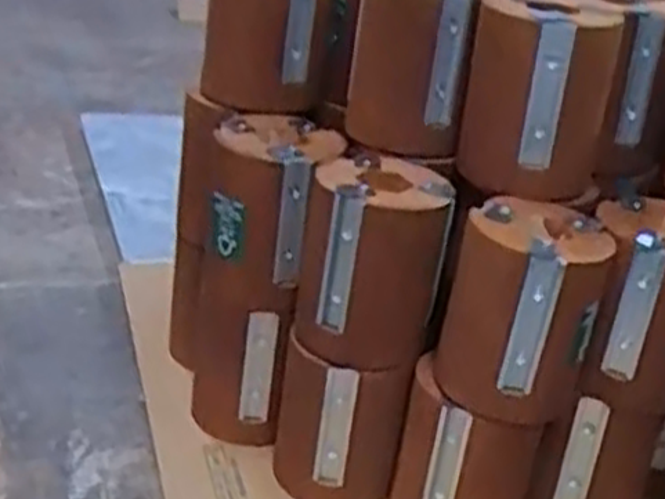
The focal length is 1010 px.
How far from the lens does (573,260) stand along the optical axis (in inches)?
19.98

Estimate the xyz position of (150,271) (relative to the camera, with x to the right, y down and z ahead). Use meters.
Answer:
(-0.151, 0.018, 0.839)

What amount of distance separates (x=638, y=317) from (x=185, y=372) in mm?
314

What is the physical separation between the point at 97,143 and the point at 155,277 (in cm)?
36.7

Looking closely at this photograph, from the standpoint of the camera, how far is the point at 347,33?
2.150 feet

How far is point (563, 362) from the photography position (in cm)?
53.7

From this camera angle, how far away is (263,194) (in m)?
0.587

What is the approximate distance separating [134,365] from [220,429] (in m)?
0.117

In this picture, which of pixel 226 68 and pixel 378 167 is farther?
pixel 226 68

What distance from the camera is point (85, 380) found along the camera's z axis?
0.720 meters

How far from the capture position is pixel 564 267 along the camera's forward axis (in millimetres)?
506

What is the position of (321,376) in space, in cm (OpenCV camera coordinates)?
(-0.6, 7.4, 58.5)

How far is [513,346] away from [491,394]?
0.032 m

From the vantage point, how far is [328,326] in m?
0.570

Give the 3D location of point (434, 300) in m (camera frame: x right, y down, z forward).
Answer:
(0.058, 0.029, 0.566)

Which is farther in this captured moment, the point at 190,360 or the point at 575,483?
the point at 190,360

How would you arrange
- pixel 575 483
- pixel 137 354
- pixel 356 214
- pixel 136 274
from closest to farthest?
1. pixel 356 214
2. pixel 575 483
3. pixel 137 354
4. pixel 136 274

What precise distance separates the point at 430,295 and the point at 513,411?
79 millimetres

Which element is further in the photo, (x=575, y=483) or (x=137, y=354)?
(x=137, y=354)

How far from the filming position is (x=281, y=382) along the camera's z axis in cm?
62.6

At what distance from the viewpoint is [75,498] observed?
612 millimetres

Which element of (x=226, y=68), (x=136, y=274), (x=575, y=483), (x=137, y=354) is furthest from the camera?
(x=136, y=274)

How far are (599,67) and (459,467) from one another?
0.237m
